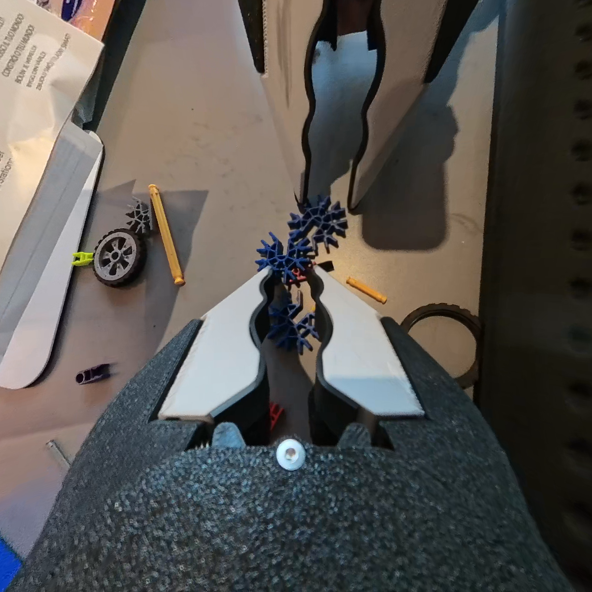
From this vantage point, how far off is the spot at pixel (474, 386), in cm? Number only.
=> 12.5
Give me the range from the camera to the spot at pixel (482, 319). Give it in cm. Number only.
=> 12.6
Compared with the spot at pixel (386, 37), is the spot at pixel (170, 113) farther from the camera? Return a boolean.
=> True
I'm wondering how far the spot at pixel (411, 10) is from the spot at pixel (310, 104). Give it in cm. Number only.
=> 4.7
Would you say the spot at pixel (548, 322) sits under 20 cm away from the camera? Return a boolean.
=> True
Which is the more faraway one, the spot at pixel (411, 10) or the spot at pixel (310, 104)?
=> spot at pixel (310, 104)
